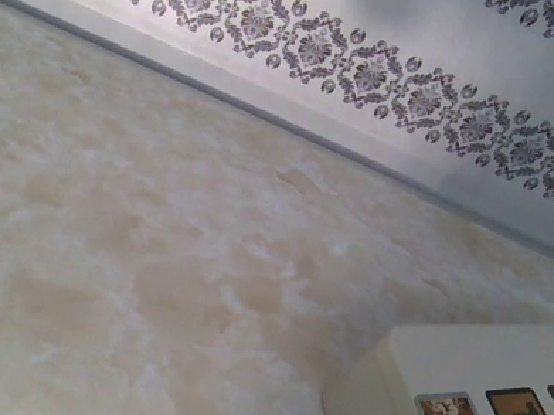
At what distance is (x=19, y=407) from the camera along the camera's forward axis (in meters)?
0.28

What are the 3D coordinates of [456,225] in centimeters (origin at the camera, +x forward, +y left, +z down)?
(58.0, -17.9, 2.0)

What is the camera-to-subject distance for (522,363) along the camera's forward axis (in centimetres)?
34.8

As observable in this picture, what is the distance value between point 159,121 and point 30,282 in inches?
8.17

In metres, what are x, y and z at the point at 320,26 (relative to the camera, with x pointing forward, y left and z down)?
(0.534, -0.039, -0.165)

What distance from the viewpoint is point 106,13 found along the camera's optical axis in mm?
544

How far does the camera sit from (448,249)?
0.55m

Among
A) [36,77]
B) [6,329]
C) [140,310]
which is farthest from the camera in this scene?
[36,77]

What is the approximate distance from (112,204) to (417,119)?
325mm

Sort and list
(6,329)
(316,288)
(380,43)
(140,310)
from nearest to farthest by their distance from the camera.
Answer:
(6,329) → (140,310) → (316,288) → (380,43)

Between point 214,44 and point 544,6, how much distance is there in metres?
0.29

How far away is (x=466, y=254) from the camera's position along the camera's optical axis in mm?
555

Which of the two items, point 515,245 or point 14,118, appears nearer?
point 14,118

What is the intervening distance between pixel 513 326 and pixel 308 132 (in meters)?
0.30

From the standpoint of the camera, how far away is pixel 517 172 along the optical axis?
608mm

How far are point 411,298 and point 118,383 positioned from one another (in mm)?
263

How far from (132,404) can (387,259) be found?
0.881 ft

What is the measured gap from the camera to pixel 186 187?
452mm

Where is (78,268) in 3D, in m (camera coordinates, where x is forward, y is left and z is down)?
(0.357, 0.132, 0.040)

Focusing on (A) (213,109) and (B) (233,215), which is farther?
(A) (213,109)

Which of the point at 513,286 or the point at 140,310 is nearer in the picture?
the point at 140,310

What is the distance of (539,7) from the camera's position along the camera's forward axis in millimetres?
508

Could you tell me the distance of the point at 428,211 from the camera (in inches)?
22.65
